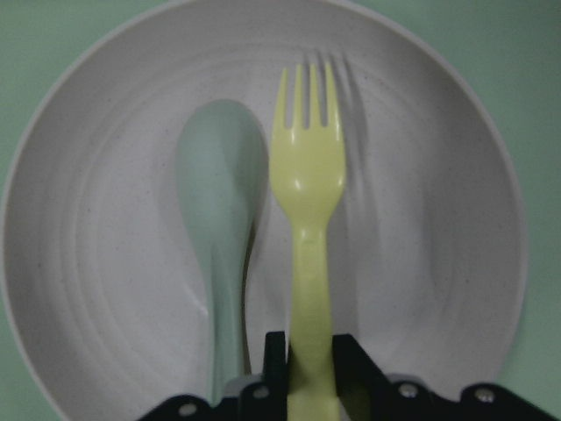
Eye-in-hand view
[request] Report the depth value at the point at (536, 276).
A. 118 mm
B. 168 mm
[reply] B
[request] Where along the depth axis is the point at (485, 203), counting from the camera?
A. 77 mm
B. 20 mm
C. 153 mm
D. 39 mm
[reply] C
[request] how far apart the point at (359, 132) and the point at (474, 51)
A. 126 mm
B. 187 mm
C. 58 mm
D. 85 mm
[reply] C
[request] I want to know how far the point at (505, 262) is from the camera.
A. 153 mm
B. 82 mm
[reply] A
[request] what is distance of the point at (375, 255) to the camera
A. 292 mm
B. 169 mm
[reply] B
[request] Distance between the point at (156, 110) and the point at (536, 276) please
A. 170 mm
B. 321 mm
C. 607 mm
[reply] A
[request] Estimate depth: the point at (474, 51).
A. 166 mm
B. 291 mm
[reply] A
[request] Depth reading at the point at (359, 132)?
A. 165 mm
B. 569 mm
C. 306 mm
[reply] A
